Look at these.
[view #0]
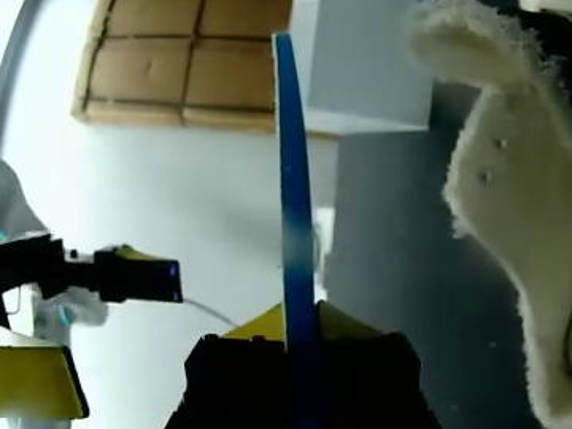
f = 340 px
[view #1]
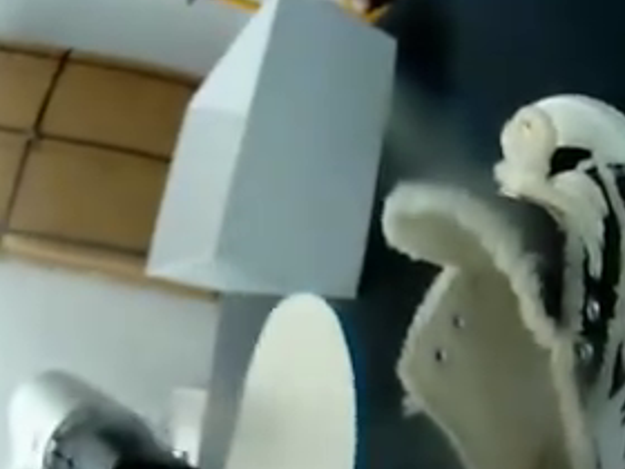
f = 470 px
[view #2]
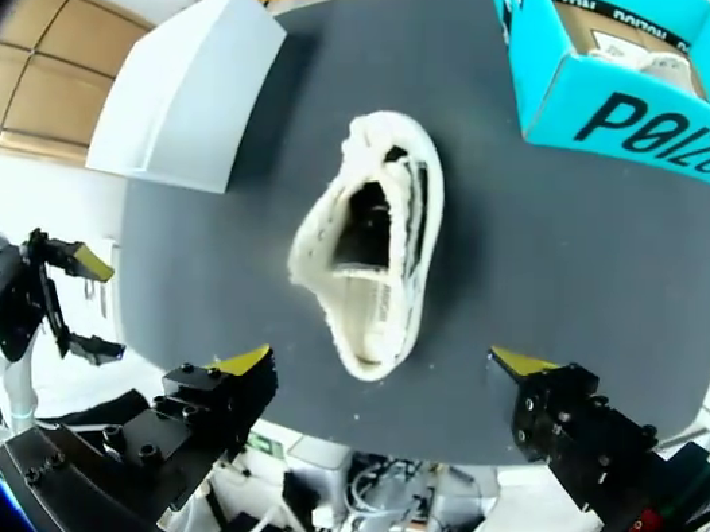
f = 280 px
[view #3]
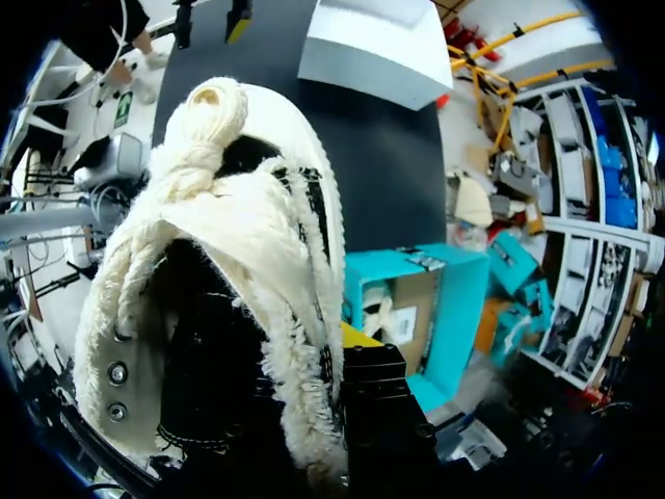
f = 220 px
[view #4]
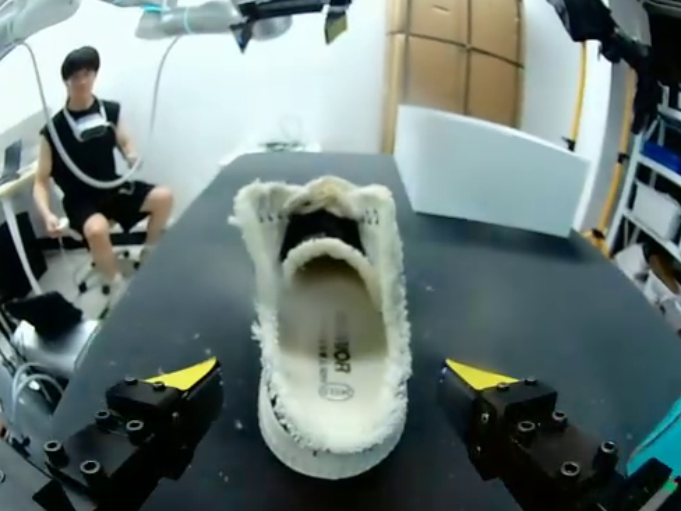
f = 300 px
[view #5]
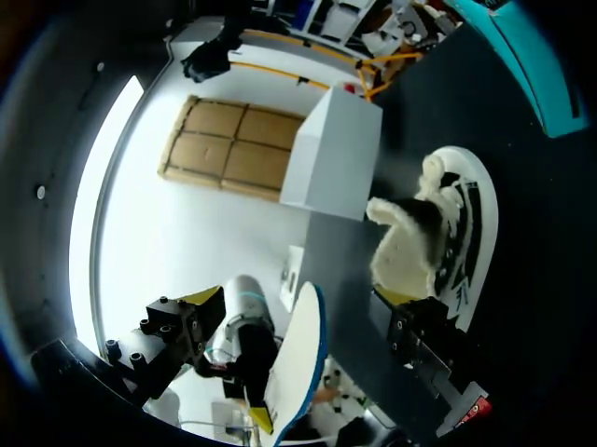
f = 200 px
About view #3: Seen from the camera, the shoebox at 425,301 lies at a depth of 520 millimeters.
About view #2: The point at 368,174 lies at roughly 223 millimeters from the camera.
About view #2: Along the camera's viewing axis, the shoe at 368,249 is 236 millimeters out.
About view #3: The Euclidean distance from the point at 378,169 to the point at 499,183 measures 1302 millimeters.
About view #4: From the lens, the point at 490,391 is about 71 millimeters away.
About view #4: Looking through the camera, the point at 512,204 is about 388 millimeters away.
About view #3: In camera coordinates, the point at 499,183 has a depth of 1154 millimeters.
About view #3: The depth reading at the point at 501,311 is 1078 millimeters.
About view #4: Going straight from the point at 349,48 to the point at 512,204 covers 1349 millimeters.
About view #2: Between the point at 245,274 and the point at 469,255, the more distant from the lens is the point at 245,274.
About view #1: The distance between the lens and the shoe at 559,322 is 136 millimeters.
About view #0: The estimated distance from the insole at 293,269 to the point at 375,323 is 417 millimeters.
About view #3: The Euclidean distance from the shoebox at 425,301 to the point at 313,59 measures 603 millimeters.
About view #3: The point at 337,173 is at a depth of 424 millimeters.
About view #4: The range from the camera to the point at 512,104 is 1311 millimeters.
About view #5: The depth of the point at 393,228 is 195 millimeters.
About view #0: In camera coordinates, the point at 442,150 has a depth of 314 millimeters.
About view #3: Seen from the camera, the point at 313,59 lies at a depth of 298 millimeters.
